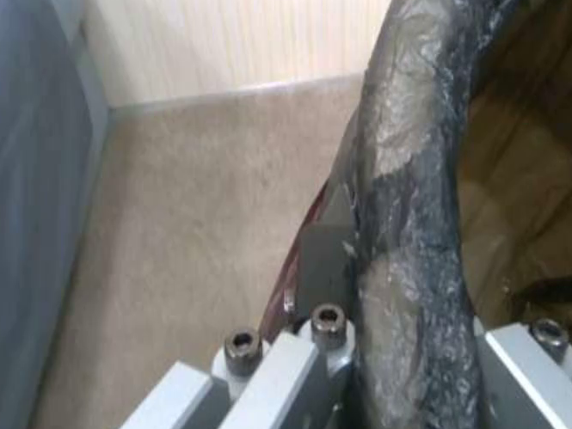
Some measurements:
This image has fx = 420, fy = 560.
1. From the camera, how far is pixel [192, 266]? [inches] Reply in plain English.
I'd estimate 25.9 in.
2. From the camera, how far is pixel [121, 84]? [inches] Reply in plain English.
I'd estimate 33.2 in.
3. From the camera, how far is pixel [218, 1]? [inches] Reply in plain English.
I'd estimate 30.3 in.
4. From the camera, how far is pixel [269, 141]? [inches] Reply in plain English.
I'd estimate 31.3 in.
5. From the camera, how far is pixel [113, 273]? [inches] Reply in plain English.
I'd estimate 26.2 in.
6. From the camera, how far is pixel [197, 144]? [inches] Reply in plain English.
I'd estimate 31.8 in.
